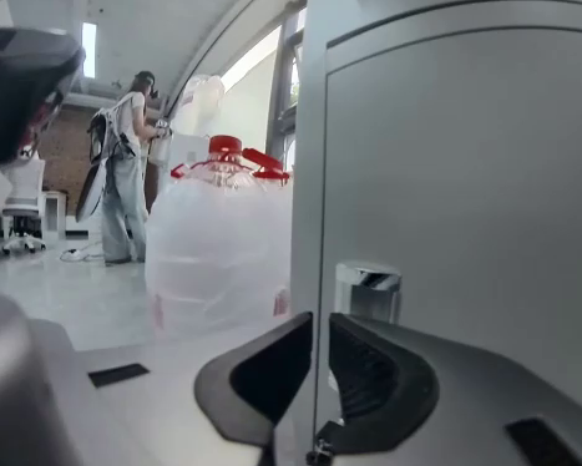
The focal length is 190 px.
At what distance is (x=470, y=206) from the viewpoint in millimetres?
61

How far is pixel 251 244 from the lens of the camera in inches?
11.17

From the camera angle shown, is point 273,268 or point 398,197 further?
point 273,268

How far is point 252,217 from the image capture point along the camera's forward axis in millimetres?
288

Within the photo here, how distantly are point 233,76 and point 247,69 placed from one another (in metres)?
0.353

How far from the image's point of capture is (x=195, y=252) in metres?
0.253

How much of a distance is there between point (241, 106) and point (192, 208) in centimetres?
197.0

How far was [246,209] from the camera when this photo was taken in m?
0.285

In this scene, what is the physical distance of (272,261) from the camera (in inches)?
11.76

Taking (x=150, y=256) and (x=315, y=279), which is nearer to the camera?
(x=315, y=279)

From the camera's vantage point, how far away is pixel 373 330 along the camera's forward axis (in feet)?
0.252

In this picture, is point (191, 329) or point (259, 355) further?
point (191, 329)

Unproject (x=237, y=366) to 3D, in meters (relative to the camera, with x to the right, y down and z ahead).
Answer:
(-0.021, 0.049, 0.062)

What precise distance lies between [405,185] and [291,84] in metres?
1.596

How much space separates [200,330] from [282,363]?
0.766ft

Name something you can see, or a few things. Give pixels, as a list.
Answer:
- bottom locker door (504, 213)
- small metal knob (365, 284)

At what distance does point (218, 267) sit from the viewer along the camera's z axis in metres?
0.263

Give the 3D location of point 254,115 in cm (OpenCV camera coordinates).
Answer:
(-34.9, -104.1, 151.4)
